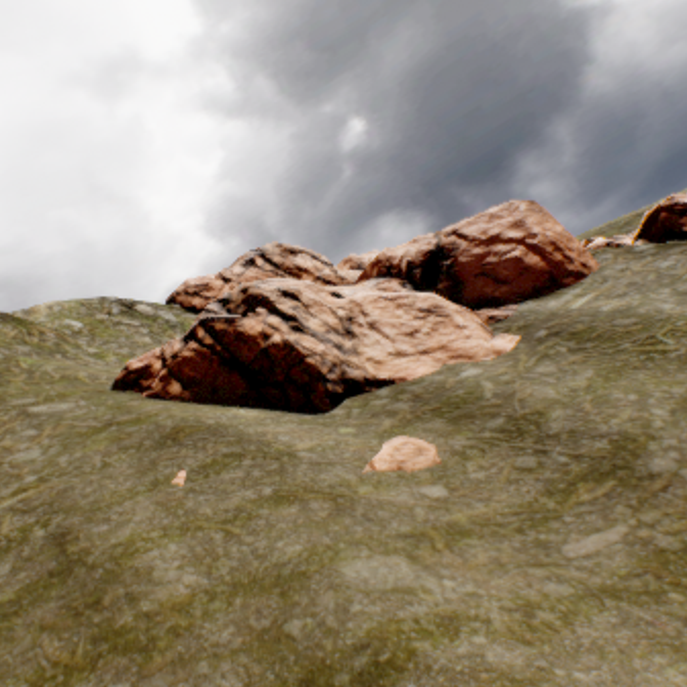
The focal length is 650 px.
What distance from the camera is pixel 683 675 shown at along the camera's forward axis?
12.0 m

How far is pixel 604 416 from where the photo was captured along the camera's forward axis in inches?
828

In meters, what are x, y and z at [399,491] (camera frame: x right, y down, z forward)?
(1.45, 4.17, 19.18)

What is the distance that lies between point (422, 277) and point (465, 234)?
3631 millimetres

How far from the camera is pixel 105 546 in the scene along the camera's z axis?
16.9 m

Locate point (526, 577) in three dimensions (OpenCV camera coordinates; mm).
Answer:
(3792, 4988, 14990)

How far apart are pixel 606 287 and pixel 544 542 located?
60.8 feet

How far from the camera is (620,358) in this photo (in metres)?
24.5

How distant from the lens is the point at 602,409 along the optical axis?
2139 cm

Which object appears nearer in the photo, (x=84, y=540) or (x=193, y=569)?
(x=193, y=569)

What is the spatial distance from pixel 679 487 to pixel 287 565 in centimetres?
967

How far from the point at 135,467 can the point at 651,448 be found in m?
15.6

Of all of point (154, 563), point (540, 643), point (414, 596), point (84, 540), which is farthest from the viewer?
point (84, 540)

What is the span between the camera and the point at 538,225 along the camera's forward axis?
118ft

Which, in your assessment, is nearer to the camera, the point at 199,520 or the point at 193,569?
the point at 193,569

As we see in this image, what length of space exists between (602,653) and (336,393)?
16.2 metres

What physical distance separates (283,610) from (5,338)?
3285 cm

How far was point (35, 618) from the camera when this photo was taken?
14.9m

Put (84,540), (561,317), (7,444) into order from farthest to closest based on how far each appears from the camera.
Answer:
(561,317)
(7,444)
(84,540)

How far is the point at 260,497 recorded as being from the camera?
18.8 m

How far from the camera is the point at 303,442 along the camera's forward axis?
2293cm

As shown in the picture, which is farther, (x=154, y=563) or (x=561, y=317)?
(x=561, y=317)

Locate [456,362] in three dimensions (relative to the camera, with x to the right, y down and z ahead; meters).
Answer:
(4.55, 0.77, 28.35)
